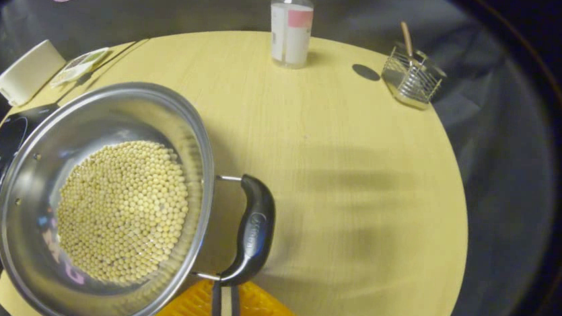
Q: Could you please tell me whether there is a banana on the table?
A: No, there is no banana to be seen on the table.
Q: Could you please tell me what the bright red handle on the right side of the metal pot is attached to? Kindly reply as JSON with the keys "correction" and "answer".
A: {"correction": "The handle is black, not bright red.", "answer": "It is attached to the side of the metal pot."}
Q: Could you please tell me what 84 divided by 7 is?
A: 84 divided by 7 is 12.
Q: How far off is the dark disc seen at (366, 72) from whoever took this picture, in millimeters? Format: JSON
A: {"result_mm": 373}
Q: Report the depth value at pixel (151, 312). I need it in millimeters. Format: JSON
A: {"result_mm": 79}
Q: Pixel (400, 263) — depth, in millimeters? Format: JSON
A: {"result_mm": 180}
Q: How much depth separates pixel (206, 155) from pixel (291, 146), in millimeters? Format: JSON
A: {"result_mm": 108}
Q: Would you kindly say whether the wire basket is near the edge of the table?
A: Yes, the wire basket is near the table's edge.
